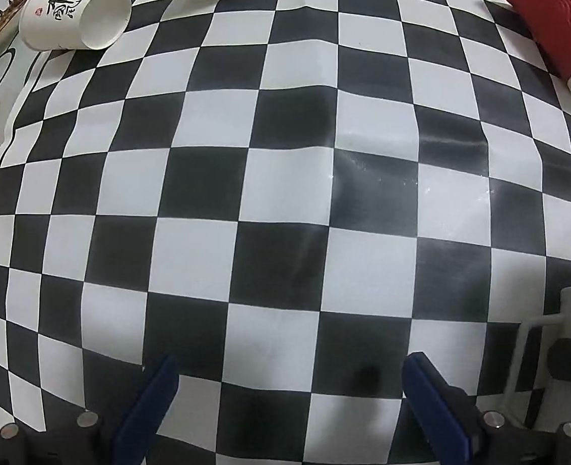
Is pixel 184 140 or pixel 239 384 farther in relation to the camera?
pixel 184 140

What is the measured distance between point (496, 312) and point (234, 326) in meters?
0.131

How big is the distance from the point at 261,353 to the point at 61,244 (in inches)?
5.30

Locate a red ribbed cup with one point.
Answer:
[559, 16]

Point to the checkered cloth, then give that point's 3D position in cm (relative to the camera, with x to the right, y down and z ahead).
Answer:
(286, 208), at (0.0, -1.1, 14.3)

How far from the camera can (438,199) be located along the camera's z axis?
0.457ft

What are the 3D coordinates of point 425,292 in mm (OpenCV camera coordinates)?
(65, 26, 131)

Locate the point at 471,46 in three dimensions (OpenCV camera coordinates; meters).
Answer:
(0.127, -0.135, 0.159)

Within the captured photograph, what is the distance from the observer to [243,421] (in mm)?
125

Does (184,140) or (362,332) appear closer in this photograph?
(362,332)

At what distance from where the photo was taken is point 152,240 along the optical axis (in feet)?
0.478

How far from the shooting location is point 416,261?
0.134 metres

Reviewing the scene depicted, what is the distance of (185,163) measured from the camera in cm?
15.2

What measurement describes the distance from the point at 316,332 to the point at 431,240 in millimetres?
69

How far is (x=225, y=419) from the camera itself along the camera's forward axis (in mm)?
126

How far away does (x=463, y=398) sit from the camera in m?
0.074

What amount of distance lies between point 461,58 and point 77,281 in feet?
0.893

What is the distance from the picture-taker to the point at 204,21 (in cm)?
17.5
